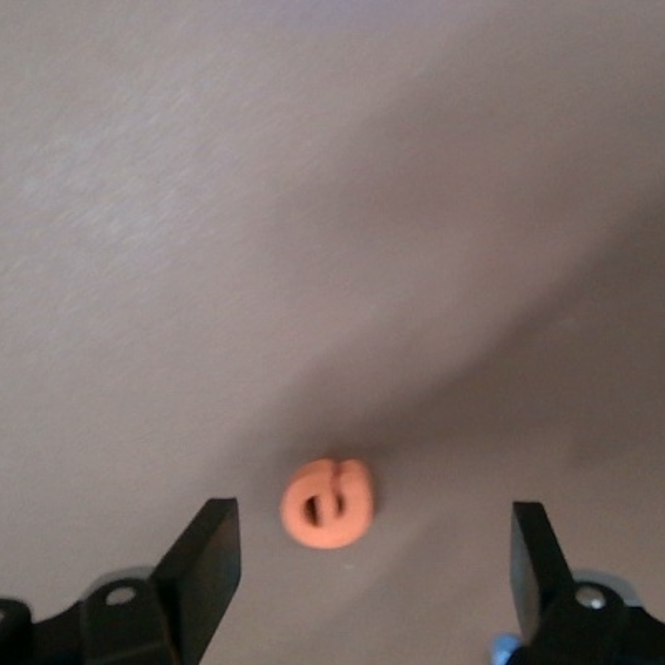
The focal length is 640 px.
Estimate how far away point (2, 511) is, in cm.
19.0
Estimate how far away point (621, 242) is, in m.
0.182
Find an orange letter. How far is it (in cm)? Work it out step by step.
Pixel: (327, 503)
Endpoints: (281, 503), (373, 503)
Apparent size = 373 − 281 = 92 px
True size ≈ 2.7 cm
Depth = focal length × true size ÷ apparent size = 640 × 2.7 ÷ 92 = 18.8 cm
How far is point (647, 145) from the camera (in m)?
0.176
